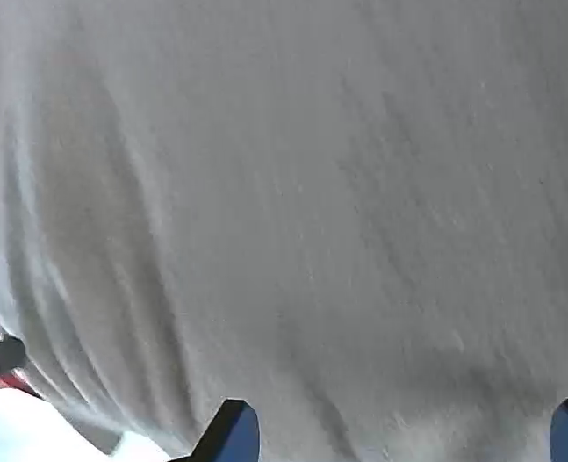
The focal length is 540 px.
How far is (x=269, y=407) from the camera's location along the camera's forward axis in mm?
168

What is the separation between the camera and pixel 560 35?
91mm

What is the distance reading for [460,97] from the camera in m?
0.107

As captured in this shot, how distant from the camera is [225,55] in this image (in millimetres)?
145

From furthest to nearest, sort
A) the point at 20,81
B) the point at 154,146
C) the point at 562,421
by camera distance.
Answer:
the point at 20,81 → the point at 154,146 → the point at 562,421

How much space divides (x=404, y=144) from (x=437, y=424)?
0.243 feet

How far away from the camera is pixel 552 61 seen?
0.093m

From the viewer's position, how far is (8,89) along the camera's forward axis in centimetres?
24.6

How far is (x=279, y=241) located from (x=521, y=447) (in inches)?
3.28

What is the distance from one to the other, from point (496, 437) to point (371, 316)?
0.149 feet

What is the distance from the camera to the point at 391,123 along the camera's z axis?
11.8 centimetres

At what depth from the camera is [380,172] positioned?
123 millimetres

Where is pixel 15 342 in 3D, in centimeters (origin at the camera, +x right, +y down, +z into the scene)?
(-15.9, 5.9, 28.3)

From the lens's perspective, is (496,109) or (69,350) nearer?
(496,109)

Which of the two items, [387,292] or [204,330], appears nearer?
[387,292]

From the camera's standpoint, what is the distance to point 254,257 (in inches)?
6.05

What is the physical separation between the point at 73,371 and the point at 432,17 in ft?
0.778

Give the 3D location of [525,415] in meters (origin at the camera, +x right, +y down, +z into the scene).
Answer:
(0.057, 0.045, 0.116)

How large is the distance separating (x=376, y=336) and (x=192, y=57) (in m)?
0.095

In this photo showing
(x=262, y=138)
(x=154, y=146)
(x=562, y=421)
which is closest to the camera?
(x=562, y=421)

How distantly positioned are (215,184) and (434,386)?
83 millimetres

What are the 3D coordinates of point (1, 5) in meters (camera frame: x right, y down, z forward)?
(-0.163, -0.124, 0.254)
